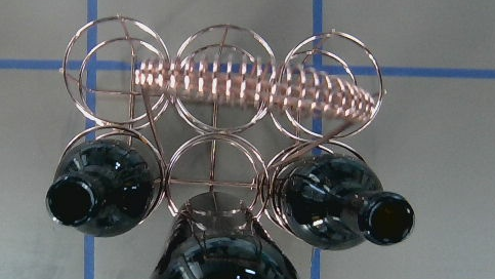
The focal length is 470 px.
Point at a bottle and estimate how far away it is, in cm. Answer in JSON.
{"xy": [332, 200], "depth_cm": 31.8}
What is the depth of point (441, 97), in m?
0.503
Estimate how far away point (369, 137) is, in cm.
50.2
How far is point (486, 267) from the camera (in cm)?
50.7
